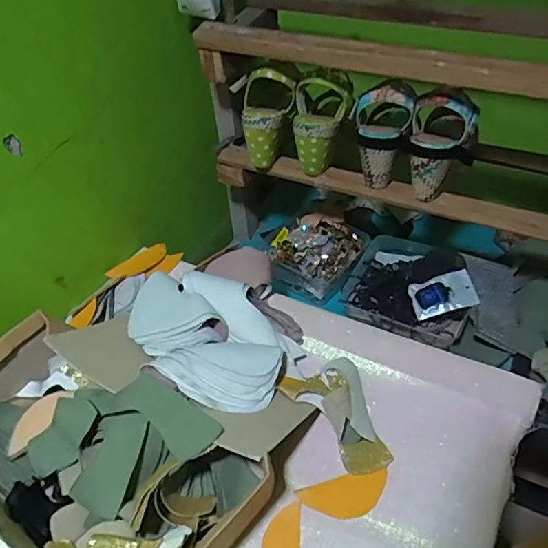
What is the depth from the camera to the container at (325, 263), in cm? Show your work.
Opposite edges: (340, 219), (296, 293)
Actual span across the line of sight ≈ 16.0 cm
Span in the image = √((340 − 296)² + (293 − 219)²) = 86 px
Focal length ≈ 510 px
Distance = focal length × actual span ÷ span in the image = 510 × 16.0 ÷ 86 = 94.9 cm
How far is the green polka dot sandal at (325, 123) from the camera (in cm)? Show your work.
Opposite edges: (325, 69), (313, 177)
Actual span across the line of sight ≈ 15.7 cm
Span in the image = √((325 − 313)² + (177 − 69)²) = 109 px
Distance = focal length × actual span ÷ span in the image = 510 × 15.7 ÷ 109 = 73.5 cm
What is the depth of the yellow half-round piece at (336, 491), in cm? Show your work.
Opposite edges: (297, 497), (387, 476)
Actual span across the line of sight ≈ 10.2 cm
Span in the image = √((387 − 297)² + (497 − 476)²) = 92 px
Distance = focal length × actual span ÷ span in the image = 510 × 10.2 ÷ 92 = 56.5 cm
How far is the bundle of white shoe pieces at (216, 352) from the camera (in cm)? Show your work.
Opposite edges: (132, 304), (279, 375)
Actual span across the line of sight ≈ 21.2 cm
Span in the image = √((279 − 132)² + (375 − 304)²) = 163 px
Distance = focal length × actual span ÷ span in the image = 510 × 21.2 ÷ 163 = 66.3 cm
